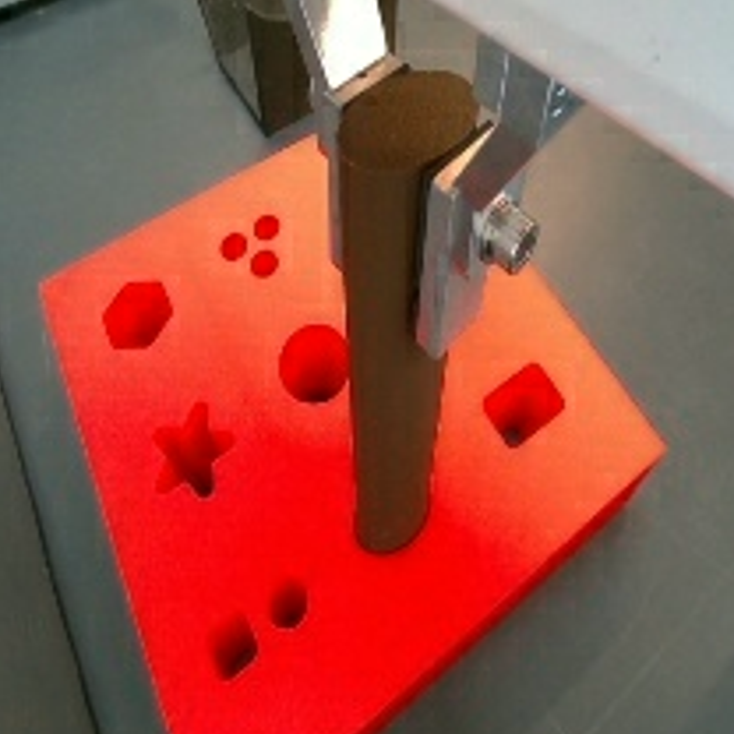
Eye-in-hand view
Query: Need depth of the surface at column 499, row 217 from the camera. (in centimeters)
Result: I'd say 10.8 centimetres.
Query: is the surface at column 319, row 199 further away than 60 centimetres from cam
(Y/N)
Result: N
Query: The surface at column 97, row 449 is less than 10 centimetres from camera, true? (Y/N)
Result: N
